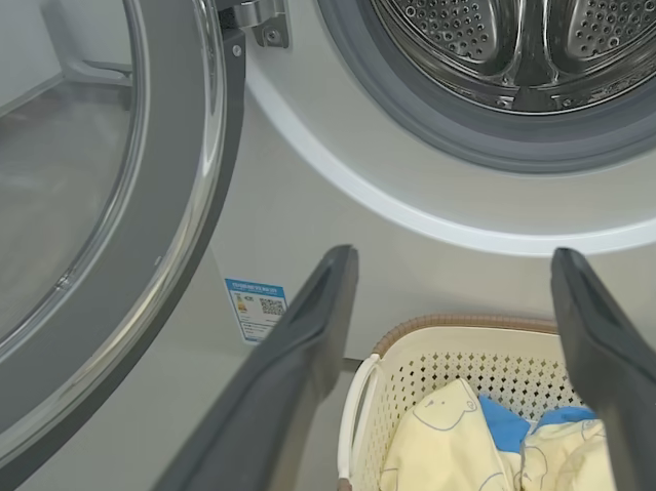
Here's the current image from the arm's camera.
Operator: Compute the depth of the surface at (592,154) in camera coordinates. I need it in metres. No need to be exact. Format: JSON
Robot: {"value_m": 0.36}
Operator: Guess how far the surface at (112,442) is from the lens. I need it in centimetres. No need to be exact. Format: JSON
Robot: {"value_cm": 61}
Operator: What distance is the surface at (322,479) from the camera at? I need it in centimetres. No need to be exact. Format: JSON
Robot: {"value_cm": 54}
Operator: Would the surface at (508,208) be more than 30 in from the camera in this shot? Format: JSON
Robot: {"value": false}
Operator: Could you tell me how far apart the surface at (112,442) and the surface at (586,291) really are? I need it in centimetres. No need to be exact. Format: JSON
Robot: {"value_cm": 62}
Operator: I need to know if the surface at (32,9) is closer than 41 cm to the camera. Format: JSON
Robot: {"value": true}
